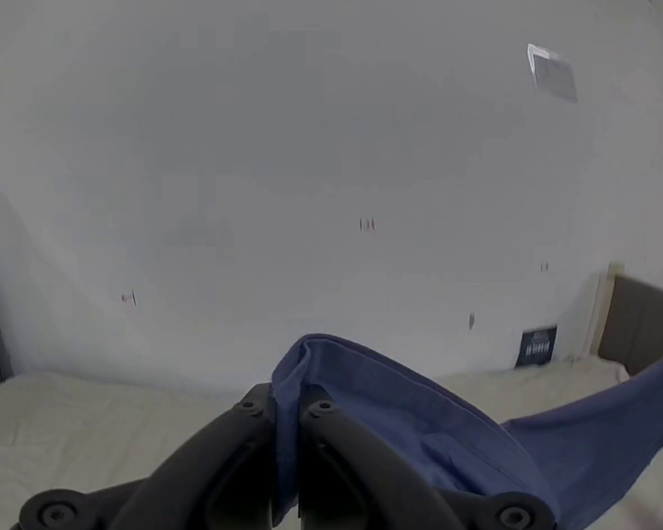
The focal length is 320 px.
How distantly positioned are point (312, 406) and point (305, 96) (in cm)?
76.1

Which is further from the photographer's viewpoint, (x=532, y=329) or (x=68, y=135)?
(x=532, y=329)

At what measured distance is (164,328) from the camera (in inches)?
30.84

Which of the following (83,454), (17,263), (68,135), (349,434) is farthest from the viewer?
(17,263)

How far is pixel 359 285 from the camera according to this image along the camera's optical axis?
2.686 ft

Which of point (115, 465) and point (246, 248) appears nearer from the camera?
point (115, 465)

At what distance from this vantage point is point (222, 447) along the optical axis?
0.069 meters

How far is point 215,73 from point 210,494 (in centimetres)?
84.1

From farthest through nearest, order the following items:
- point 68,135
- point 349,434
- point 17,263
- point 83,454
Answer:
point 17,263 > point 68,135 > point 83,454 > point 349,434

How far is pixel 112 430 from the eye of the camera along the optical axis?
1.836 ft

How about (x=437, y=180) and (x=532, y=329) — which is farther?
(x=532, y=329)

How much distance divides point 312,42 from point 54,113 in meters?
0.769

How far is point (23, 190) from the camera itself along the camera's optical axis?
0.638m

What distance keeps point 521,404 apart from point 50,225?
4.656 feet

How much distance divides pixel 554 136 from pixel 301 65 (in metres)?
0.797

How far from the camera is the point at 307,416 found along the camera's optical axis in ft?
0.280

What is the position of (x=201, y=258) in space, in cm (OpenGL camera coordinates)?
(-32.6, 1.4, -75.6)

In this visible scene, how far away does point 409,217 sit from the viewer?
31.43 inches

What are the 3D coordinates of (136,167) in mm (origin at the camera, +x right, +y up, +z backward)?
(-494, 249, -683)

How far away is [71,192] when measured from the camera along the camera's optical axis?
66.8 cm

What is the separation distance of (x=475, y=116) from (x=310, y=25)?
1.645ft

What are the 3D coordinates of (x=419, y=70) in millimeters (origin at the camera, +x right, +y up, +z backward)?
(245, 501, -718)

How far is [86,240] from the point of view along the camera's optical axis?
0.704 meters
